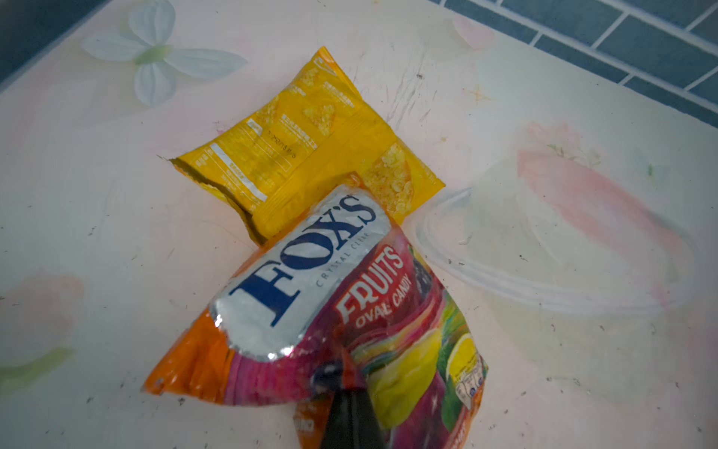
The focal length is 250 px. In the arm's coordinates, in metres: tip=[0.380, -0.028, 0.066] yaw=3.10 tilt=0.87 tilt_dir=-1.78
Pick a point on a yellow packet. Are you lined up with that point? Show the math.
Yellow packet: pixel (303, 155)
Going straight down, the gripper lands at: (327, 379)
Error right in the image ≈ -0.022 m
Error up in the image ≈ 0.110 m
Image right, in the arm's axes = (cos(yaw), sin(yaw)) = (cos(3.10), sin(3.10)) = (-0.999, 0.042)
Image up, in the arm's axes = (-sin(yaw), cos(yaw)) = (-0.042, -0.999)
Move = error right × image right + error up × image up = -0.022 × (-0.999, 0.042) + 0.110 × (-0.042, -0.999) = (0.017, -0.111) m
New position = tip + move = (0.380, -0.028) + (0.017, -0.111) = (0.397, -0.139) m
Distance to move = √(0.017² + (-0.111)²) = 0.112 m
Lined up (within 0.02 m)? 0.112 ≥ 0.02, so no
